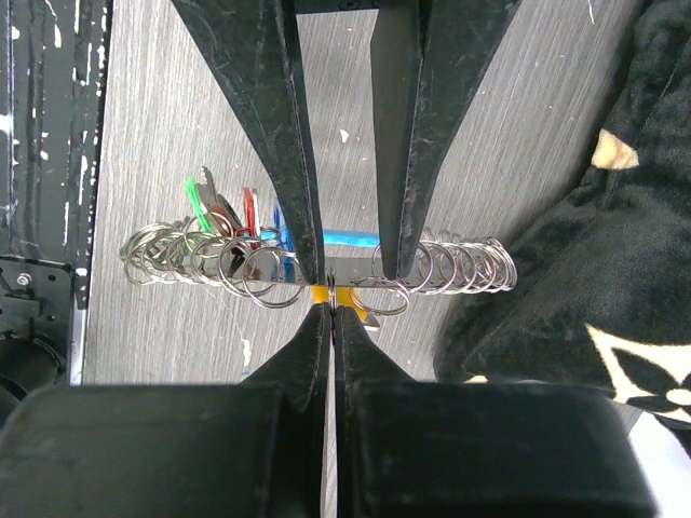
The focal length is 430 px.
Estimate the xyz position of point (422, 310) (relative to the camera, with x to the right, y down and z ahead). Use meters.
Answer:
(0.089, 0.050, 0.455)

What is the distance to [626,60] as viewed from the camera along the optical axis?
0.388 meters

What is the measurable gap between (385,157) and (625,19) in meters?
0.404

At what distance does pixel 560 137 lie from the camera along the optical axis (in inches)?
16.02

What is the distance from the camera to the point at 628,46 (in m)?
0.383

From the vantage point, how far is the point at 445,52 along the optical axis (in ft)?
0.252

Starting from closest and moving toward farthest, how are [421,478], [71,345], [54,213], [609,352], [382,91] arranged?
[421,478], [382,91], [609,352], [54,213], [71,345]

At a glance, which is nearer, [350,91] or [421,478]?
[421,478]

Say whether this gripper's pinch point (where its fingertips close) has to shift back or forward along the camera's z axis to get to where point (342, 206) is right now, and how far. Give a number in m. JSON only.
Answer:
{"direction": "forward", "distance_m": 0.246}

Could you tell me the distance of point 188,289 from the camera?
0.400m

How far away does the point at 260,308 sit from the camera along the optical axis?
16.54 inches

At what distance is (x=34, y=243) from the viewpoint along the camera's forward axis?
1.174ft

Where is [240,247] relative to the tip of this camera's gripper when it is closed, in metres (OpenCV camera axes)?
(-0.033, -0.024, 0.001)

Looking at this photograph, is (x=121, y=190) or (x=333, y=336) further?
(x=121, y=190)

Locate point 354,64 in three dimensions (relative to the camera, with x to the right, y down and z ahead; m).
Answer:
(0.012, -0.165, 0.350)

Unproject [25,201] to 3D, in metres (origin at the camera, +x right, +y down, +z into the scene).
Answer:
(-0.258, -0.051, 0.344)

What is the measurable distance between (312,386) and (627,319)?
329 millimetres

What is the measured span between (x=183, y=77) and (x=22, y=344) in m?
0.270

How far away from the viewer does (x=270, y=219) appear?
0.386m

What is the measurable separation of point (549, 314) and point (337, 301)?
0.895ft

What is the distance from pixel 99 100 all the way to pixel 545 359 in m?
0.422

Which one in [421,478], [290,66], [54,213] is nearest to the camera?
[421,478]

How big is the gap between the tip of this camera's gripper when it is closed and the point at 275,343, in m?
0.304

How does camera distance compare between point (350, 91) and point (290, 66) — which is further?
point (350, 91)

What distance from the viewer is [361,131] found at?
0.372 metres

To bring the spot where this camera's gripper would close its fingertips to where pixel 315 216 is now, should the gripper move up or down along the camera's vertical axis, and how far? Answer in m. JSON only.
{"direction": "up", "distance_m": 0.030}

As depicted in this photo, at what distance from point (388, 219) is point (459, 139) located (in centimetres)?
30.8
